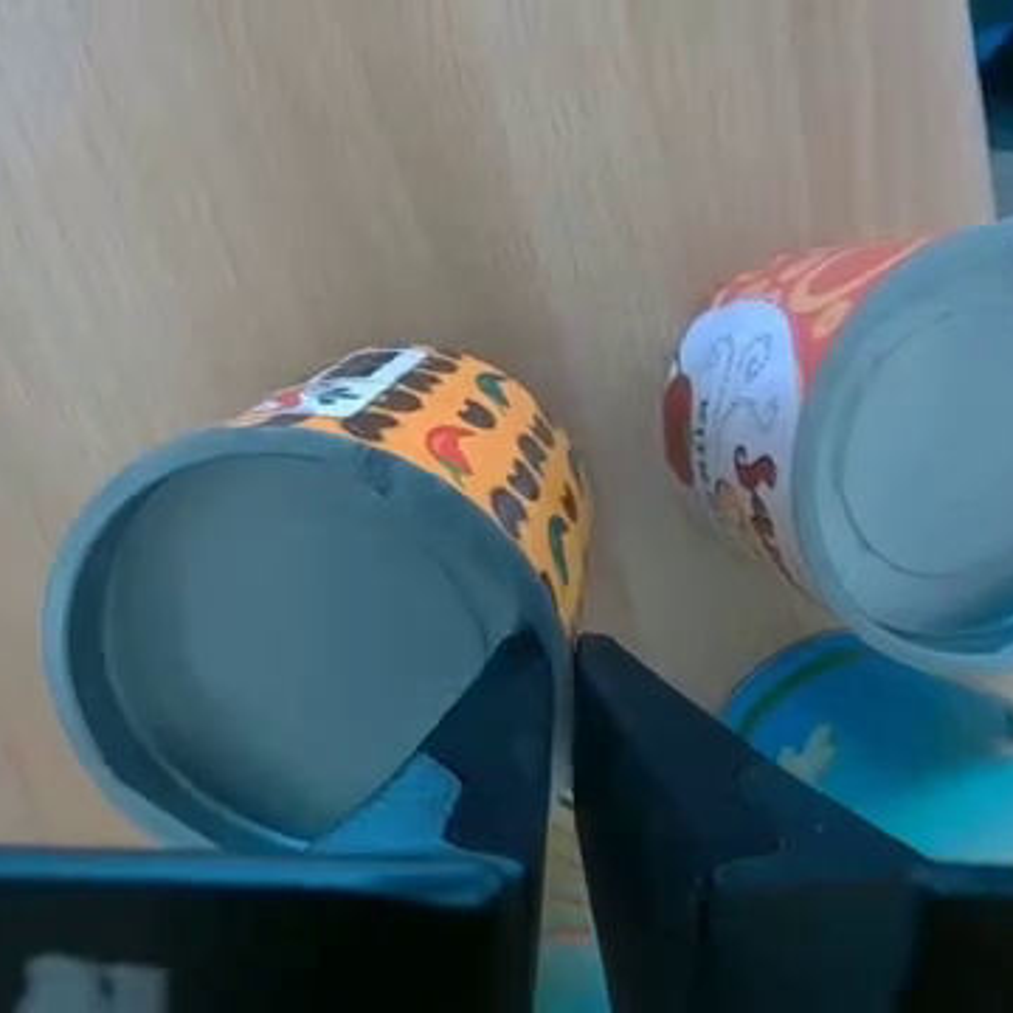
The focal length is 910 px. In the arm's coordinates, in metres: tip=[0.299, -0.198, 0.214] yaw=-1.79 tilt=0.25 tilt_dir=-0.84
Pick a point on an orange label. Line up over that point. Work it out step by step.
Orange label: at (485, 451)
Going straight down, the gripper lands at: (407, 482)
Offset right in the image ≈ -0.007 m, ignoring height (the point only appears right of the landing spot because of the viewpoint)
Offset up in the image ≈ 0.026 m
Image right, in the arm's axes = (cos(yaw), sin(yaw)) = (cos(-1.79), sin(-1.79)) = (-0.217, -0.976)
Image up, in the arm's axes = (-sin(yaw), cos(yaw)) = (0.976, -0.217)
Move = offset right × image right + offset up × image up = -0.007 × (-0.217, -0.976) + 0.026 × (0.976, -0.217) = (0.027, 0.001) m
New position = tip + move = (0.299, -0.198) + (0.027, 0.001) = (0.326, -0.197) m
Length of the move = √(0.027² + 0.001²) = 0.027 m
Lined up to begin with (within 0.02 m)? 0.027 ≥ 0.02, so no
